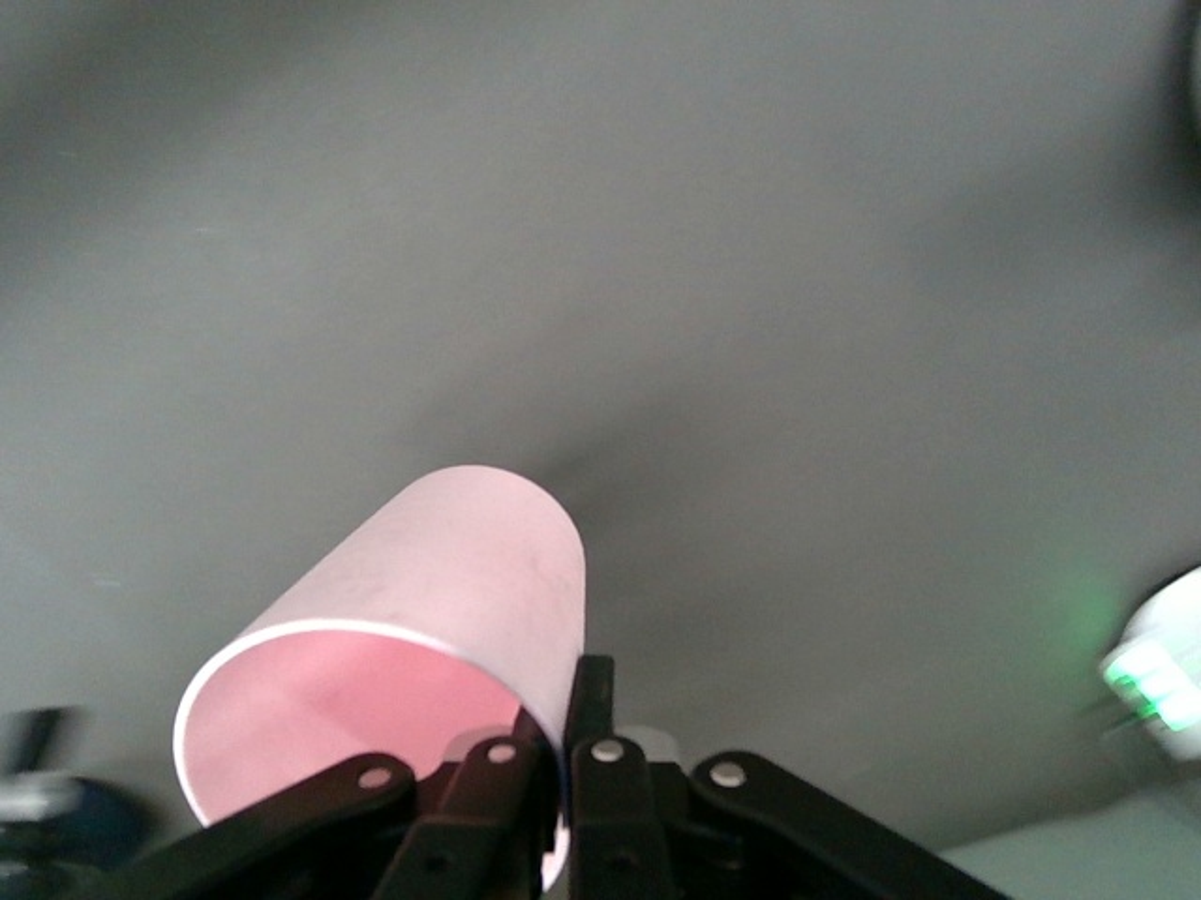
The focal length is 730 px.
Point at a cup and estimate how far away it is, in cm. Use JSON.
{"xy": [441, 584], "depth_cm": 15.5}
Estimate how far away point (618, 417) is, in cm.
60.0
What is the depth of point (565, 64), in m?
0.490
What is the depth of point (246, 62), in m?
0.500
